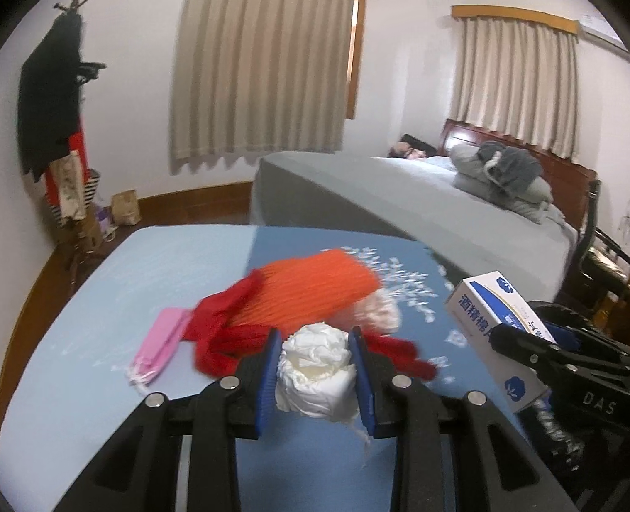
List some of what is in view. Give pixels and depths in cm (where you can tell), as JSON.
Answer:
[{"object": "coat stand", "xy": [62, 123]}, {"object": "crumpled white tissue wad", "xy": [315, 368], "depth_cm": 10.0}, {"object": "pink pouch", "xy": [157, 343], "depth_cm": 19.7}, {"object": "grey bed", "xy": [418, 202], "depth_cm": 92.6}, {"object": "blue table", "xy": [107, 318], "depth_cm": 22.9}]

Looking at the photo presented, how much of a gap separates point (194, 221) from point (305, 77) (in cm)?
151.5

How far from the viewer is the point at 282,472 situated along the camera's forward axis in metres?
0.13

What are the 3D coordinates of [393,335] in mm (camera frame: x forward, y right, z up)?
(265, 88, -88)

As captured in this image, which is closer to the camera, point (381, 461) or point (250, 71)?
point (381, 461)

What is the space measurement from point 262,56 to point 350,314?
213.9 cm

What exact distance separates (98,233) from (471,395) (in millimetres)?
1953

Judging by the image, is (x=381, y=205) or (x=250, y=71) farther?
(x=250, y=71)

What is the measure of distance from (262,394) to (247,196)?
7.222 ft

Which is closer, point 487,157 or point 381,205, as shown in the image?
point 381,205

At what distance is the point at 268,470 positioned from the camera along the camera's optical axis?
0.13 metres

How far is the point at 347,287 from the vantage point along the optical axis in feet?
0.72

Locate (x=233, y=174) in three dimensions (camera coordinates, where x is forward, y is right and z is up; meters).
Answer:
(2.001, -0.684, 0.694)

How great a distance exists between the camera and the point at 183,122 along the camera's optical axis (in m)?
1.52

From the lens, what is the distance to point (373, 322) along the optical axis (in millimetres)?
233

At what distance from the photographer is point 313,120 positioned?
2.05 meters

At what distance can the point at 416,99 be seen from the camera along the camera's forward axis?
2512 mm

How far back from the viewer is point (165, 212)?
179.6 centimetres
